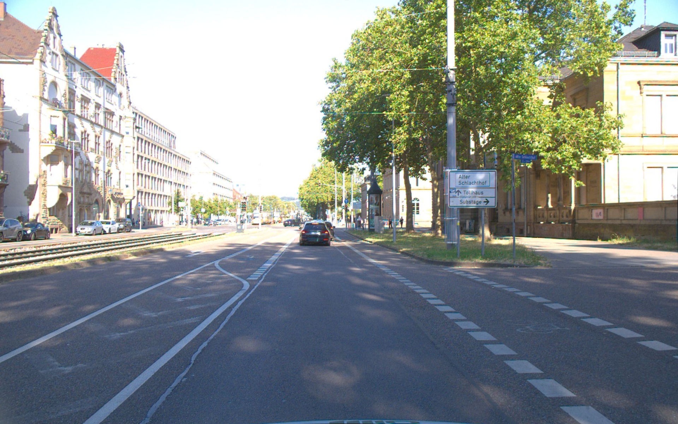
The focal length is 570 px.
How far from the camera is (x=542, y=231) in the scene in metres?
35.3

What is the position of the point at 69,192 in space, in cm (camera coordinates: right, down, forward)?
(-2834, -157, 5875)

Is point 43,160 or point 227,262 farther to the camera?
point 43,160

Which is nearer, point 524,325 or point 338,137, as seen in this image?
point 524,325

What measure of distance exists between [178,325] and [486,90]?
80.0ft

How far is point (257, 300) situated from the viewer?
10.1m

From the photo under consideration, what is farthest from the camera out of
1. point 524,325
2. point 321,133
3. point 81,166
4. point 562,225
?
point 81,166

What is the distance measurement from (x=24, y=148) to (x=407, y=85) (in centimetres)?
4224

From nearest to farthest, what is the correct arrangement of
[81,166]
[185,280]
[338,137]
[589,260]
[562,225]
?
[185,280]
[589,260]
[562,225]
[338,137]
[81,166]

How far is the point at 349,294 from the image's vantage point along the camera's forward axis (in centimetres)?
1087

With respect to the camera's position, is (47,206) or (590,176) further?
(47,206)

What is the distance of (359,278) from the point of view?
45.7ft

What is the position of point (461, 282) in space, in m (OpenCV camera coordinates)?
(2.63, 1.59, 12.82)

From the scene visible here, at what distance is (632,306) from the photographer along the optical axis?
8.85 meters

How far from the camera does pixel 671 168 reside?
105 feet

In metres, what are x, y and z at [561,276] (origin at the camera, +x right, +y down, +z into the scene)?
(5.02, 1.51, 13.18)

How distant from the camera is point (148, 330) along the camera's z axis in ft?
23.9

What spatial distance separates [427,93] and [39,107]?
40.4 m

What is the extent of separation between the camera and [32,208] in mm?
54305

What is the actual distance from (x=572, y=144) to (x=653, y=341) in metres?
25.4

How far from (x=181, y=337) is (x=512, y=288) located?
272 inches

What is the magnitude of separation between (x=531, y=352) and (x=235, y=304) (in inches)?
200

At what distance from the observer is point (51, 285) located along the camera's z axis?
12.1 m
